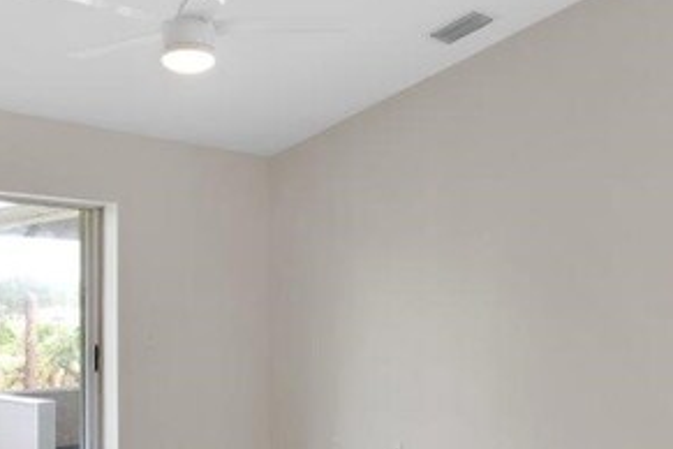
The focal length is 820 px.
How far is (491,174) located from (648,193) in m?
1.01

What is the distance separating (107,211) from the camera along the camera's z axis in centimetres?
572

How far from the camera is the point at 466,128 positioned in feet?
18.5

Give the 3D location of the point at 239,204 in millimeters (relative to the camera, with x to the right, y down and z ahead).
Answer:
(-790, -147, 6577)

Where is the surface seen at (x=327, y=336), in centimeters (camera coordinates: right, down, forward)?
(-8, 87, 626)

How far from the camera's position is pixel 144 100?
17.5ft

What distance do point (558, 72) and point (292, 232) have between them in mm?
2358

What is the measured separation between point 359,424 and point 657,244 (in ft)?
7.96

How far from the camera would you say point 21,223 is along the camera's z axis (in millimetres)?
5337

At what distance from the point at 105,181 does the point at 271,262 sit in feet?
5.50

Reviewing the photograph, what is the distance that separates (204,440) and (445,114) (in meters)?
2.95

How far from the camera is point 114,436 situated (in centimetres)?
547

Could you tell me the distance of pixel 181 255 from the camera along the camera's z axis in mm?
6069

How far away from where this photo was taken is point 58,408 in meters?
5.46

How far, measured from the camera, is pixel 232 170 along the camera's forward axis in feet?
21.5

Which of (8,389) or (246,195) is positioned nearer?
(8,389)

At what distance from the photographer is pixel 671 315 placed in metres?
4.64

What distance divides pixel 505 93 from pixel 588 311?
1.49 metres

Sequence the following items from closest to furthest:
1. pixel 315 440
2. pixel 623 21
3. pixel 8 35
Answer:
1. pixel 8 35
2. pixel 623 21
3. pixel 315 440

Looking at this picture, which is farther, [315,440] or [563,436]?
[315,440]

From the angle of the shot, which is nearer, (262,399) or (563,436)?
(563,436)

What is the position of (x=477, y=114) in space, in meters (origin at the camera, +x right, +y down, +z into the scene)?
(0.90, -0.69, 5.58)

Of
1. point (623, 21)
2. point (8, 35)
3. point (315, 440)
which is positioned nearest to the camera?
point (8, 35)
